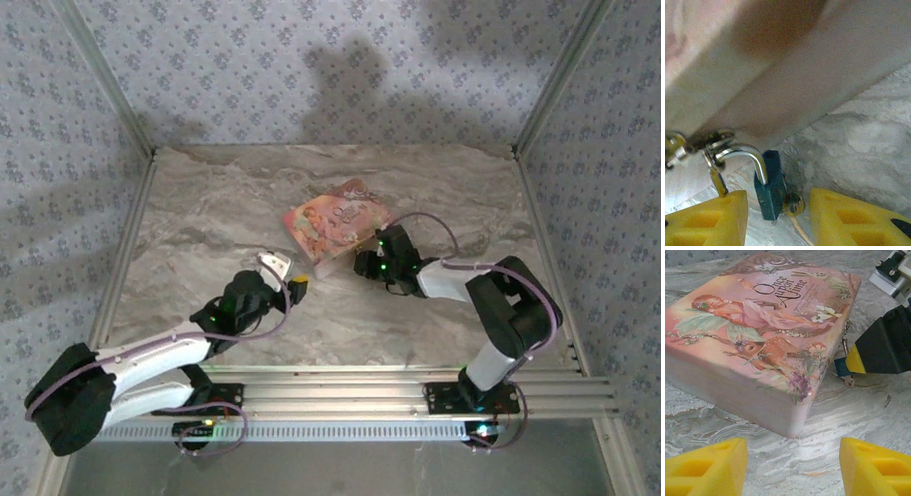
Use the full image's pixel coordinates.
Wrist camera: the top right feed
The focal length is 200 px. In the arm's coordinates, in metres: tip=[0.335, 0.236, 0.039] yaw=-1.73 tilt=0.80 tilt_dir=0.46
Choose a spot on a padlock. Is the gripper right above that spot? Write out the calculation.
Padlock: pixel (769, 187)
Where the gripper would land: (779, 198)
Offset right in the image ≈ -0.001 m
Offset up in the image ≈ 0.006 m
Image right, in the arm's axes = (cos(yaw), sin(yaw)) = (cos(-1.73), sin(-1.73)) = (-0.159, -0.987)
Image up, in the arm's axes = (-sin(yaw), cos(yaw)) = (0.987, -0.159)
Move = offset right · image right + offset up · image up = -0.001 · (-0.159, -0.987) + 0.006 · (0.987, -0.159) = (0.006, 0.000) m
New position = tip + move = (0.335, 0.236) + (0.006, 0.000) = (0.341, 0.236) m
Distance to move = √(0.006² + 0.000²) = 0.006 m
Lined up (within 0.02 m)? 0.006 < 0.02, so yes
